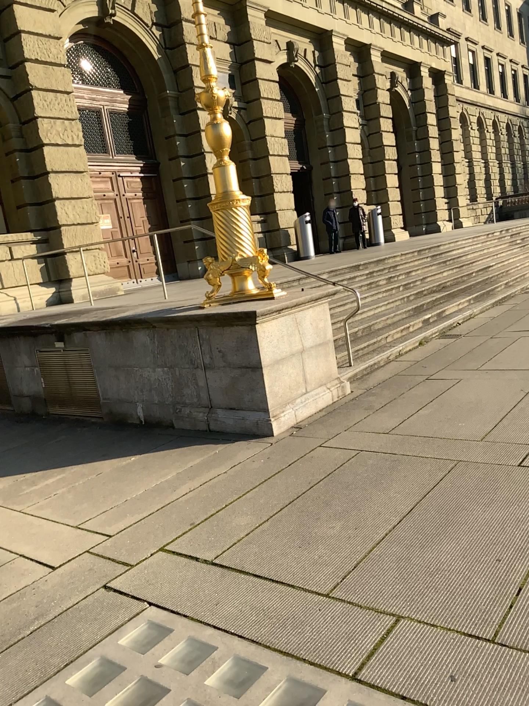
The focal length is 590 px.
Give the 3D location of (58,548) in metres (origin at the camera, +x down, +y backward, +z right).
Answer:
(1.22, -3.51, -1.23)

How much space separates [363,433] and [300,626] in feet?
7.87

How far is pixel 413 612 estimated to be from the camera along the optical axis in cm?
241

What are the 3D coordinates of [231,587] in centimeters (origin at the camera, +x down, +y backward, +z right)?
(117, -283, -15)

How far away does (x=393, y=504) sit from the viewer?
3406 millimetres

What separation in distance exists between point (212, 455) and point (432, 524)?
2.14 m

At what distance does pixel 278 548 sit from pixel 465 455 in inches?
62.7

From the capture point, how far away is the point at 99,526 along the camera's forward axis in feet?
12.3

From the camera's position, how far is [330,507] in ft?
11.6

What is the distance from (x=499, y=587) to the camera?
247 cm

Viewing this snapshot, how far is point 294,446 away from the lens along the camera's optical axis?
4652mm

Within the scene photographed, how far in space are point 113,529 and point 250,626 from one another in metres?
1.45

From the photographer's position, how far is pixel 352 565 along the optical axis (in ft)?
9.32

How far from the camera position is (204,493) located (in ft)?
13.3

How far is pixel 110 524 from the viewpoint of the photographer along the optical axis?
376cm

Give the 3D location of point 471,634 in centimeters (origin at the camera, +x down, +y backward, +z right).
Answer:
(109, -222, 79)
